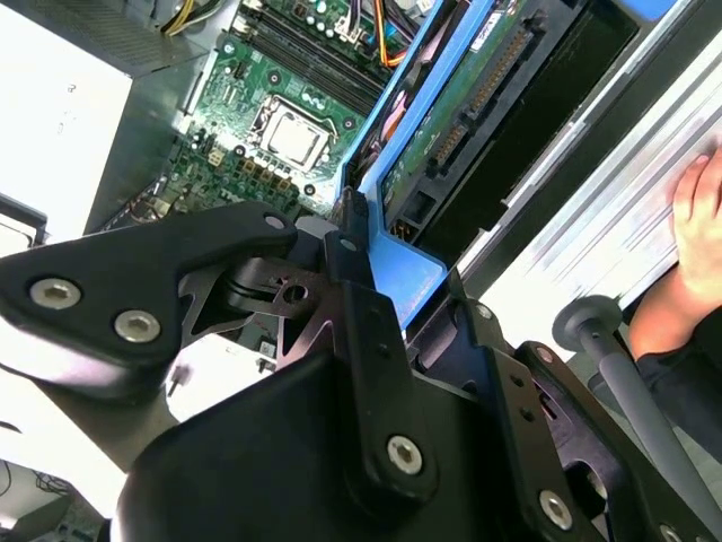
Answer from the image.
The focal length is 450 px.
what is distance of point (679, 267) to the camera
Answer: Around 0.49 meters.
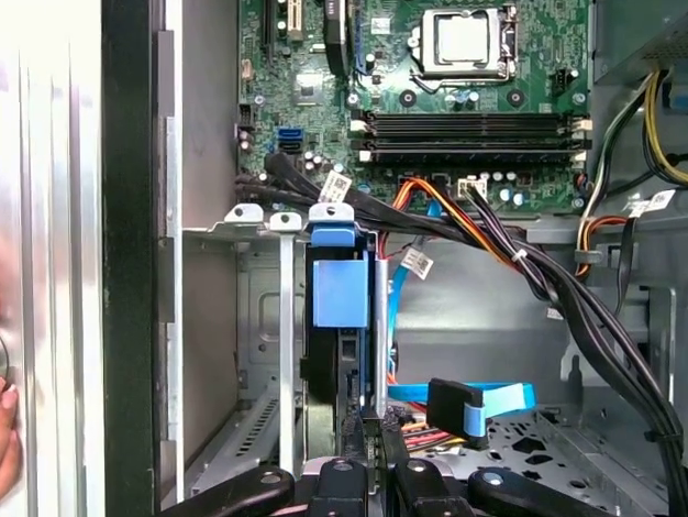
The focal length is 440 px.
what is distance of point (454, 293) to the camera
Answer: Around 0.32 meters.
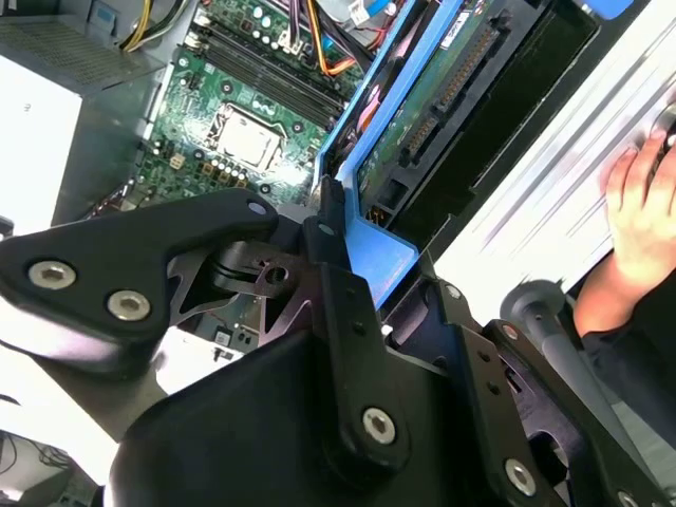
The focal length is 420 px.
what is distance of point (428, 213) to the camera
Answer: Around 0.14 meters.
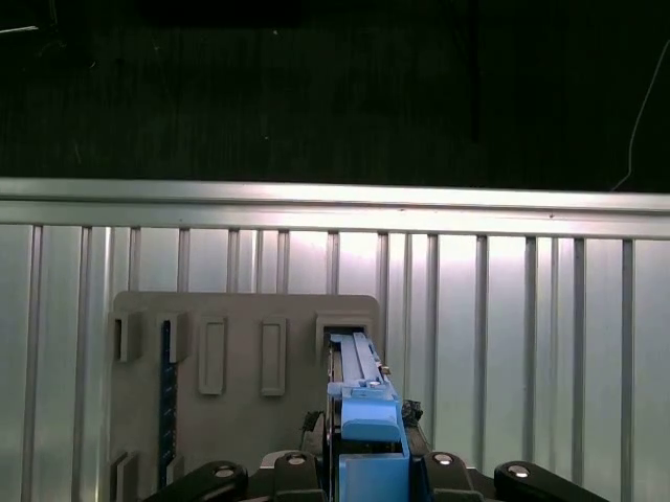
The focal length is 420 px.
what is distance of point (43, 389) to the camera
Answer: Around 0.32 meters.
